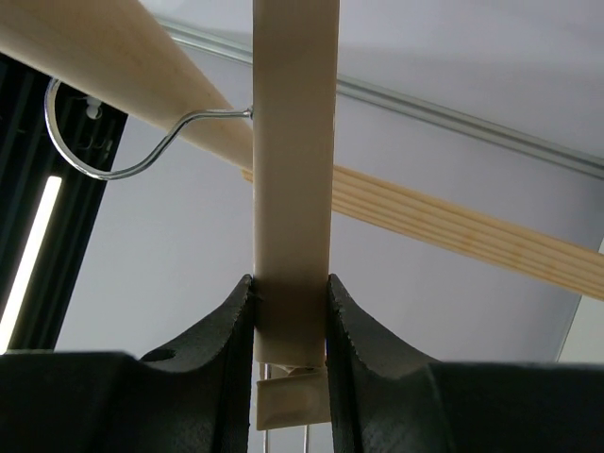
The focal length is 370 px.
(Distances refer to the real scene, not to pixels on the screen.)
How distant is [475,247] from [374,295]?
375 mm

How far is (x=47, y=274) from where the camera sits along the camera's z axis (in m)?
2.313

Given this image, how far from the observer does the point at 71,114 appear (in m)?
2.162

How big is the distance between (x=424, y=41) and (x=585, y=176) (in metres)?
0.456

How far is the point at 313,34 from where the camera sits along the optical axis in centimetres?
11.3

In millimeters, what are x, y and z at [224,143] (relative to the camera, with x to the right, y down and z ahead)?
(-45, -50, 215)

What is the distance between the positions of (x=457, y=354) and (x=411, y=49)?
56.8cm

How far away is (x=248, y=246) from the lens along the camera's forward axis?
2.448 feet

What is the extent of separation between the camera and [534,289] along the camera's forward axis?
0.717m

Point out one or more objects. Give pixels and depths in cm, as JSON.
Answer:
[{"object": "bar", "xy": [293, 170], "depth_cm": 12.3}, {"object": "rail", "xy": [104, 52], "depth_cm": 8.3}]

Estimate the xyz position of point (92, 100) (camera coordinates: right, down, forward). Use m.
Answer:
(-1.197, -0.740, 2.097)

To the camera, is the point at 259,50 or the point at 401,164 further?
the point at 401,164

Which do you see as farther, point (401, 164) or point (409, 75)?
point (401, 164)

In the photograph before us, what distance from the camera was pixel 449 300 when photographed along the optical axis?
0.728 meters

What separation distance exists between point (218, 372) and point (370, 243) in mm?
681

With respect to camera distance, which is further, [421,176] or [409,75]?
[421,176]

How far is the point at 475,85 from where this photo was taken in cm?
56.6

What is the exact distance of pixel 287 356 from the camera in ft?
0.453
